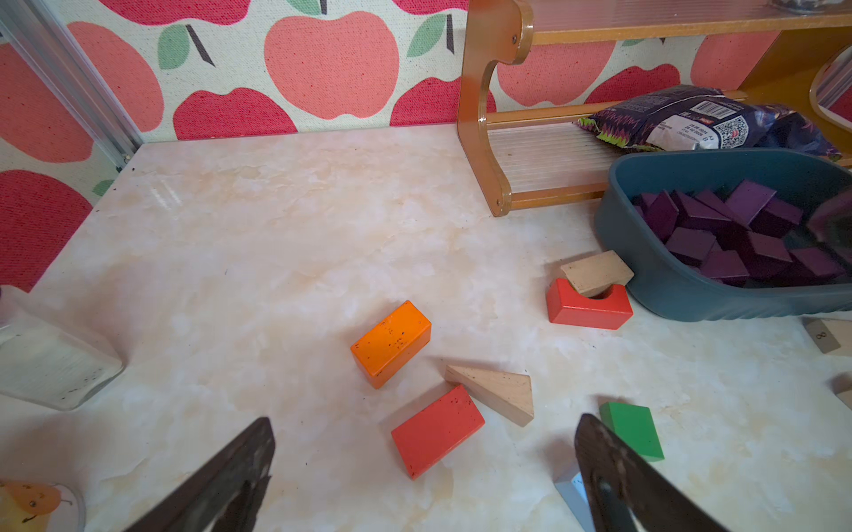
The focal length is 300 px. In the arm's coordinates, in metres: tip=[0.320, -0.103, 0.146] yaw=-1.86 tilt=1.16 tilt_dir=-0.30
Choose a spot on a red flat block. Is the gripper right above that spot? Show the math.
Red flat block: at (437, 430)
Where the gripper would land: (418, 475)
Error right in the picture ≈ 0.014 m
Error up in the picture ≈ 0.024 m
Picture right, in the arm's axes = (cos(yaw), sin(yaw)) = (cos(-1.86), sin(-1.86)) = (-0.285, -0.958)
Picture up, in the arm's axes = (-sin(yaw), cos(yaw)) = (0.958, -0.285)
Move = error right · picture right + error up · picture up = 0.014 · (-0.285, -0.958) + 0.024 · (0.958, -0.285) = (0.019, -0.020) m
New position = tip + move = (0.320, -0.103) + (0.019, -0.020) = (0.339, -0.123) m
Distance to move = √(0.019² + (-0.020)²) = 0.028 m
Lined up (within 0.02 m)? 0.028 ≥ 0.02, so no
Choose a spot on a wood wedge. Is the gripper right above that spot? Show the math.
Wood wedge: at (496, 392)
Where the gripper would land: (418, 475)
Error right in the picture ≈ 0.054 m
Error up in the picture ≈ 0.043 m
Picture right, in the arm's axes = (cos(yaw), sin(yaw)) = (cos(-1.86), sin(-1.86)) = (-0.285, -0.958)
Picture up, in the arm's axes = (-sin(yaw), cos(yaw)) = (0.958, -0.285)
Move = error right · picture right + error up · picture up = 0.054 · (-0.285, -0.958) + 0.043 · (0.958, -0.285) = (0.026, -0.064) m
New position = tip + move = (0.320, -0.103) + (0.026, -0.064) = (0.346, -0.167) m
Distance to move = √(0.026² + (-0.064)²) = 0.069 m
Lined up (within 0.02 m)? 0.069 ≥ 0.02, so no
